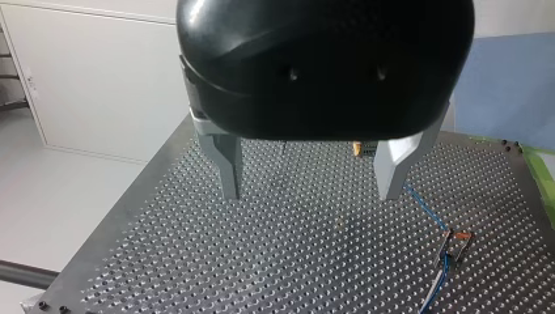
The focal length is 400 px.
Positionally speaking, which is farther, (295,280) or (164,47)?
(164,47)

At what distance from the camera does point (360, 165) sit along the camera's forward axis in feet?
2.843

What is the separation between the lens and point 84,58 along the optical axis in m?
1.652

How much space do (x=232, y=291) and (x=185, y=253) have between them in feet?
0.349

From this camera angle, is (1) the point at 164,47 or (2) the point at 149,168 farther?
(1) the point at 164,47

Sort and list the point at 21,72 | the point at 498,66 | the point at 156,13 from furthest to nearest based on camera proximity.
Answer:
the point at 21,72 → the point at 156,13 → the point at 498,66

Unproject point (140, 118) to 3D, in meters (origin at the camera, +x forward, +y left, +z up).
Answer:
(1.778, 0.630, 0.227)

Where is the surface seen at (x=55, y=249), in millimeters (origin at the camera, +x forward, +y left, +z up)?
(1511, 857, -303)

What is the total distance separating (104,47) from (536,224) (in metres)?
1.585

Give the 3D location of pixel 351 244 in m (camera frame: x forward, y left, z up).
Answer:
(0.678, -0.118, -0.127)

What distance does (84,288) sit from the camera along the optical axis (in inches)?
22.49

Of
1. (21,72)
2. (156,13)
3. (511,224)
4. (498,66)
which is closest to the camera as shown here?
(511,224)

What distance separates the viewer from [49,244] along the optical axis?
152.8 cm

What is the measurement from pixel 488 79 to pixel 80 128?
5.621 feet

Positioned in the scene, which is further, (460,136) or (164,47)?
(164,47)

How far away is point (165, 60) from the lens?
1.585 metres

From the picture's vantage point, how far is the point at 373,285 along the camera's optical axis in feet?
2.009

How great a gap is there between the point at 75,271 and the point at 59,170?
148.5cm

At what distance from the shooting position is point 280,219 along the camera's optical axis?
71.5cm

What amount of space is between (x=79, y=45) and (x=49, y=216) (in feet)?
2.337

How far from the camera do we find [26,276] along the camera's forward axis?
617mm

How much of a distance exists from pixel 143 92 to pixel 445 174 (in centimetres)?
130.2

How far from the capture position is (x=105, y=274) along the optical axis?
0.595m
